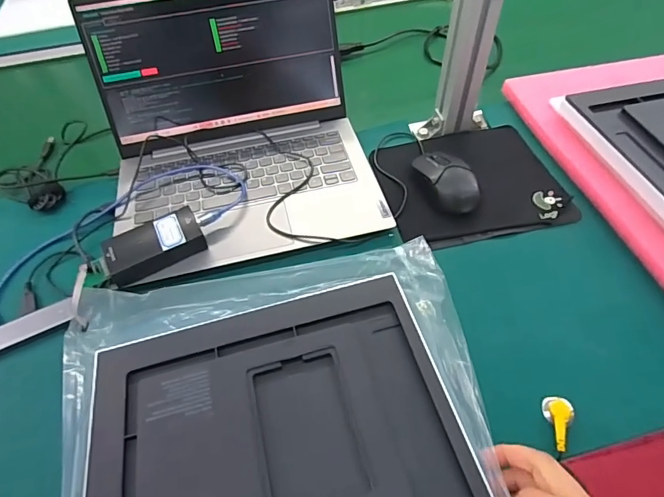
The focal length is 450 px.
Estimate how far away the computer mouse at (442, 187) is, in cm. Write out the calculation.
Edge pixels: (431, 152), (469, 213)
Actual size ≈ 8.9 cm
Size in pixels = √((469 − 431)² + (213 − 152)²) = 72 px
Distance from the camera = focal length × actual size / size in pixels = 450 × 8.9 / 72 = 55.6 cm
